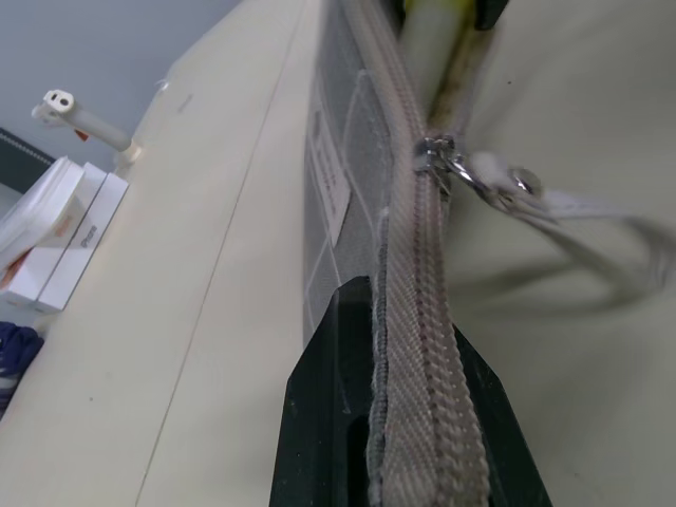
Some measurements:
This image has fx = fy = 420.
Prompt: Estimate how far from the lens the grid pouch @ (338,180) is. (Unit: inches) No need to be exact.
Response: Maybe 5 inches.

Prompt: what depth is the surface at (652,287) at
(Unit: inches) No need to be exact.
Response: It's about 4 inches away.

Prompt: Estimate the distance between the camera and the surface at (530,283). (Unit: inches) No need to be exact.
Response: Close to 5 inches.

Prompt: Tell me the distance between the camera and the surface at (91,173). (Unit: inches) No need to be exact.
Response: I'd say 19 inches.

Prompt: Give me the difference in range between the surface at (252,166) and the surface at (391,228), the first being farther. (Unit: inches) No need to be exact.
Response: Approximately 9 inches.

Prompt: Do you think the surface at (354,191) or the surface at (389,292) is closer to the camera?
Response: The surface at (389,292) is closest.

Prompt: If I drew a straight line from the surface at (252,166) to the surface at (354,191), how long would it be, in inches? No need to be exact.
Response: Approximately 9 inches.

